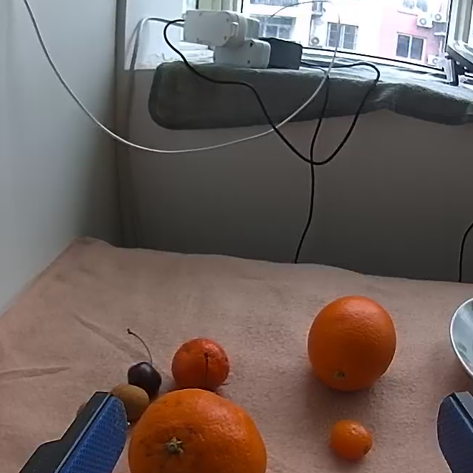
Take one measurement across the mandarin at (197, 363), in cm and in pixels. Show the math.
Physical size ≈ 4.1 cm
Edges: (171, 362), (229, 366)
Size in pixels = √((229 − 171)² + (366 − 362)²) = 58 px
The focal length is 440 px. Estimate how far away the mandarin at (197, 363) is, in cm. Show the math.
Distance = focal length × physical size / size in pixels = 440 × 4.1 / 58 = 31.1 cm
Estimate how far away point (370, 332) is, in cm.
29.4
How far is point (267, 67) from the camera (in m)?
0.543
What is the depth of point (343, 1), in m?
1.122
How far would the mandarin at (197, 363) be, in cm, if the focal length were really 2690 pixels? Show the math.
Distance = focal length × physical size / size in pixels = 2690 × 4.1 / 58 = 190.2 cm
